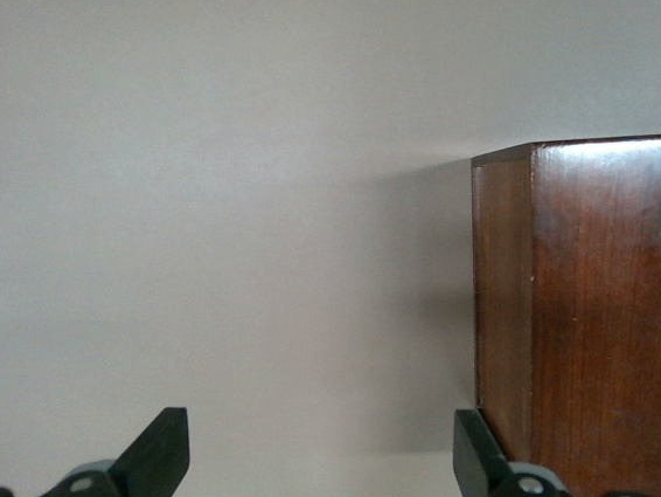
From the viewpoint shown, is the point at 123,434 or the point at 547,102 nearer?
the point at 547,102

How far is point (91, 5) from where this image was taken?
588 millimetres

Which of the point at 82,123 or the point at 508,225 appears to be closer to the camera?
the point at 508,225

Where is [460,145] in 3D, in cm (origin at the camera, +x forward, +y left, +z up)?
(57.5, -16.7, 13.1)

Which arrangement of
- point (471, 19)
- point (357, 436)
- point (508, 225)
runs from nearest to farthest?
point (508, 225) → point (471, 19) → point (357, 436)

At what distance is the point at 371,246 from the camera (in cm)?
60.1

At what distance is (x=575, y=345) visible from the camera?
1.260ft

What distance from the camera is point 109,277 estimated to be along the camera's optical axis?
634mm

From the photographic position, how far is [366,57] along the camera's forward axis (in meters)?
0.570

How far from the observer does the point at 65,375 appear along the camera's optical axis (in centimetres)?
65.8

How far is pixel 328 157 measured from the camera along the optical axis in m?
0.590

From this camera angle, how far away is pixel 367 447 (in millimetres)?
638

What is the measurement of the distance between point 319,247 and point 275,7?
0.304 meters

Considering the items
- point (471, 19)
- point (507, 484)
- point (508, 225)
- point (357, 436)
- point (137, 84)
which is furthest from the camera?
point (357, 436)

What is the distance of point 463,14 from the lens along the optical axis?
0.555 meters

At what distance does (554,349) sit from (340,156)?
34.3cm

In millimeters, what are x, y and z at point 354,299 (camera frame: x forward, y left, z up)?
(612, -33, -70)

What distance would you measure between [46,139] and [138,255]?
0.192 m

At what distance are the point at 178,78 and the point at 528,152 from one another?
1.453 feet

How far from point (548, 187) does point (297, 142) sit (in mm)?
326

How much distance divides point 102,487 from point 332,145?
52.2 centimetres

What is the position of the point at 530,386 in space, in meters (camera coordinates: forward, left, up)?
(0.392, -0.179, -0.123)

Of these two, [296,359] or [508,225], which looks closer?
[508,225]
